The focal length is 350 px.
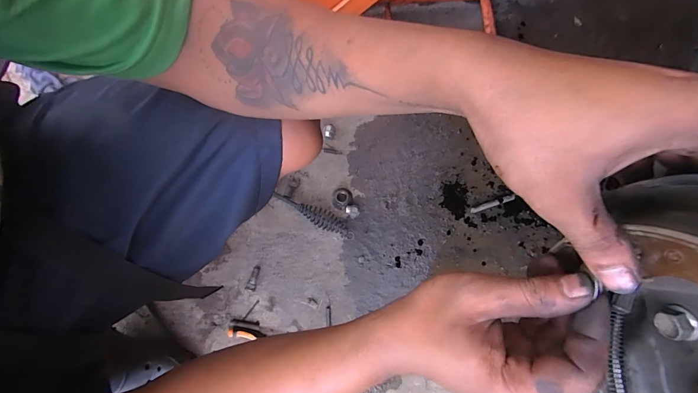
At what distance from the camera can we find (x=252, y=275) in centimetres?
63.8

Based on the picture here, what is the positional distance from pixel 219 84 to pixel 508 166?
19.8 centimetres

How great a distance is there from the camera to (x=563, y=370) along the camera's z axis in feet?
0.569

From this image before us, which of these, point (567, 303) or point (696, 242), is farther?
point (567, 303)

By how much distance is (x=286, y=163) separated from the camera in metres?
0.327

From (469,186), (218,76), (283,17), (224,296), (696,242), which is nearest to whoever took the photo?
(696,242)

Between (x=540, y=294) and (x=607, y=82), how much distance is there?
0.109 meters

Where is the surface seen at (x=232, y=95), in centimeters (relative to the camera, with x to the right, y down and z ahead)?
(-8.4, -7.3, 25.2)

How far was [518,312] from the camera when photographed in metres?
0.197

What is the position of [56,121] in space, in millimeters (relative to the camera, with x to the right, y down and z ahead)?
(-263, -68, 312)

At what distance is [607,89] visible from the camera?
0.479 ft

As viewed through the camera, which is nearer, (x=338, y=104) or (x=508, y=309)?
(x=508, y=309)

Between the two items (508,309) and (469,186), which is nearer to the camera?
(508,309)

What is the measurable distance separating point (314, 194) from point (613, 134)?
1.823ft

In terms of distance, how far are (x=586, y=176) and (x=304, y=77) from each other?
0.522ft

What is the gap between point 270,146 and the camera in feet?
1.017

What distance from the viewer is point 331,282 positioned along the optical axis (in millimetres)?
632

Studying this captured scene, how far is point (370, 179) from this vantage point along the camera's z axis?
2.242 feet

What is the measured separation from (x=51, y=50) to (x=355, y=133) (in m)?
0.529

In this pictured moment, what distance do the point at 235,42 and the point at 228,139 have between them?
9.3 centimetres

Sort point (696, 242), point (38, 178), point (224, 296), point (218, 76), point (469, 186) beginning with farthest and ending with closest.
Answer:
point (469, 186), point (224, 296), point (38, 178), point (218, 76), point (696, 242)

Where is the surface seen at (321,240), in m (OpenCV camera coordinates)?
(-0.053, 0.082, 0.656)

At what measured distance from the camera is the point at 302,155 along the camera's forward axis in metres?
0.335
